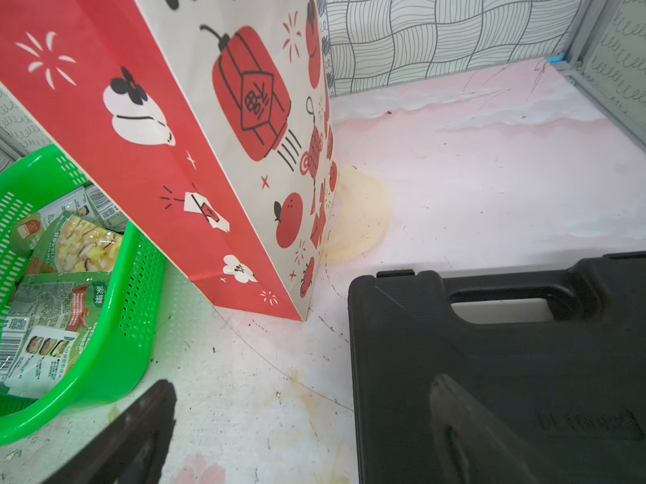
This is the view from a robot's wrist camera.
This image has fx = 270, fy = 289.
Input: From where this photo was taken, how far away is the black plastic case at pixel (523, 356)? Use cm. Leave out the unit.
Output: 17.4
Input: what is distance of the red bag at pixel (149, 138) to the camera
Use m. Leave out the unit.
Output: 0.149
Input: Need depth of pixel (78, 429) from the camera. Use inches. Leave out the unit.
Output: 9.4
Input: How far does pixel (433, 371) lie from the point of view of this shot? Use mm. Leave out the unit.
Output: 175
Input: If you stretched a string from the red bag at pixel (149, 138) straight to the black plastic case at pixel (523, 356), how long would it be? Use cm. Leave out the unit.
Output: 25.1
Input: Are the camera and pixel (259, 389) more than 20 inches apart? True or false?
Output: false
